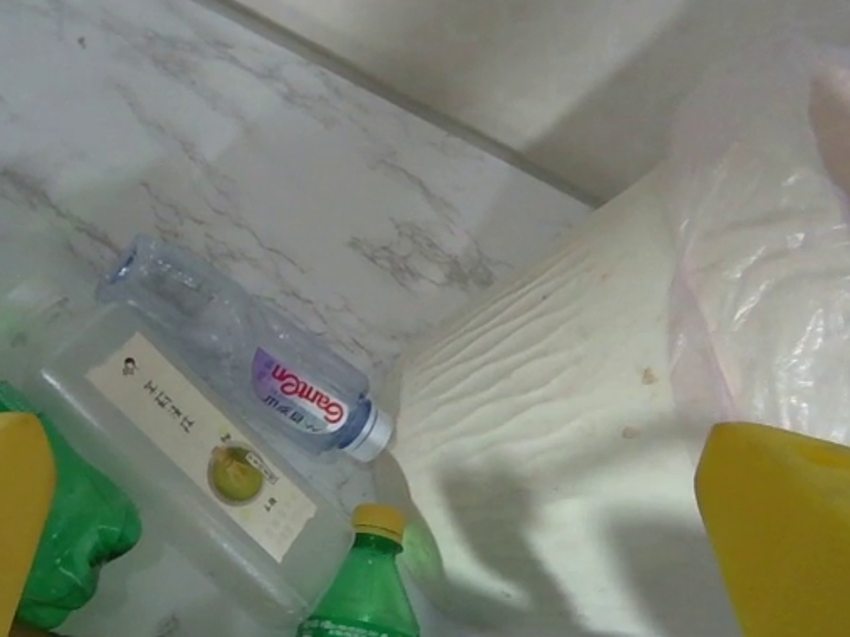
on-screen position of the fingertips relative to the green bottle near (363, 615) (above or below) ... above
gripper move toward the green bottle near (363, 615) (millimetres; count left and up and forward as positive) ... (+5, -237, +118)
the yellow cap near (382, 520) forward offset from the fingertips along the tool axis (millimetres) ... 170
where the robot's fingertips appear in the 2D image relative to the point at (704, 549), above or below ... above
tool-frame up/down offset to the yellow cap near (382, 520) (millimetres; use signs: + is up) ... -233
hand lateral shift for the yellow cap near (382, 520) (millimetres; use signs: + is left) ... -4
